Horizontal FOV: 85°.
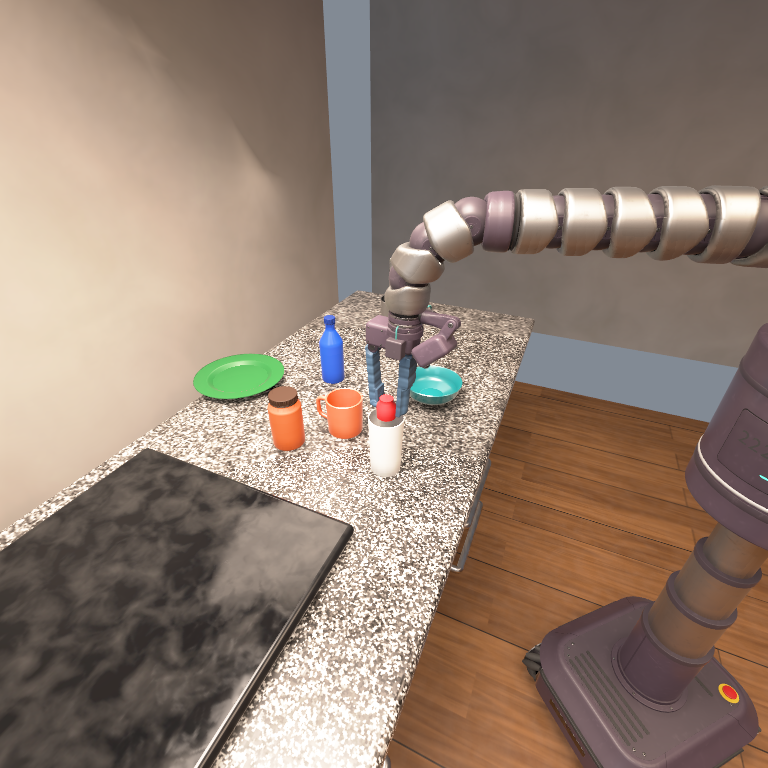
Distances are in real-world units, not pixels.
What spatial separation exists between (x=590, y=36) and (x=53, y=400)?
345.1cm

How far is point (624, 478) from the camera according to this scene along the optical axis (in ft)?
7.12

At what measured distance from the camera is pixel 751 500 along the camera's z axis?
0.74 m

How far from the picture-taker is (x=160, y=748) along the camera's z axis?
49.6cm

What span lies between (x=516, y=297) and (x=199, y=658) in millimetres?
3503

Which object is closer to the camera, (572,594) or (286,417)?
(286,417)

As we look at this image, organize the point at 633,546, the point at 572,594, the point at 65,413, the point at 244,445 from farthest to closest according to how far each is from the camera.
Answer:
the point at 633,546
the point at 572,594
the point at 65,413
the point at 244,445

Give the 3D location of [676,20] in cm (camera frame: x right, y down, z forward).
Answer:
(170.5, -211.9, 243.5)

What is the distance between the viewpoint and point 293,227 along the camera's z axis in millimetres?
1887

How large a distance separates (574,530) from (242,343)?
1.68 metres

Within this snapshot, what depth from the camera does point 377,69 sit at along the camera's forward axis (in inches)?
125.33

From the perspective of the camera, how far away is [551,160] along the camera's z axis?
3.01 m

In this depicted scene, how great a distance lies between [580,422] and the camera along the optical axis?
8.441 feet

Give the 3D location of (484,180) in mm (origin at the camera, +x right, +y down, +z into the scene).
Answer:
(782, -1584, 3253)

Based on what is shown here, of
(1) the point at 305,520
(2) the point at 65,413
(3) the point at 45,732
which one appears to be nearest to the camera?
(3) the point at 45,732

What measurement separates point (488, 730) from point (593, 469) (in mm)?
1382

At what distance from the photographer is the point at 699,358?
10.636 ft

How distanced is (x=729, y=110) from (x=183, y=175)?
3138mm

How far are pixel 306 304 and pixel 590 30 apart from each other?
2.51m

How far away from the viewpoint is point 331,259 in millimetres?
2249

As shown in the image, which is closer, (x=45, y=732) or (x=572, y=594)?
(x=45, y=732)

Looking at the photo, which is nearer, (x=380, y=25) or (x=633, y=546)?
(x=633, y=546)

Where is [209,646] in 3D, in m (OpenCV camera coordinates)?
(-0.247, 0.372, 0.592)
